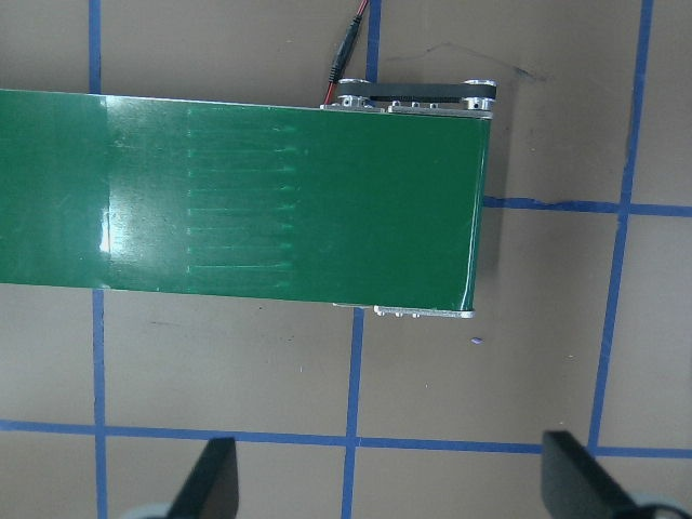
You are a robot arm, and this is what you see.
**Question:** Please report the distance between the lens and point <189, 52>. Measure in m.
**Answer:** 0.436 m

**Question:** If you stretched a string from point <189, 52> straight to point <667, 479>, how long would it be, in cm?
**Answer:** 61.7 cm

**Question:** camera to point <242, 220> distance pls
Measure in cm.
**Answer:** 38.9 cm

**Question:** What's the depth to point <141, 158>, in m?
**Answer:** 0.383 m

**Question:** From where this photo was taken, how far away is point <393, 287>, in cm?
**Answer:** 39.6 cm

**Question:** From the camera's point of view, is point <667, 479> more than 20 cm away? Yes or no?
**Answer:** yes

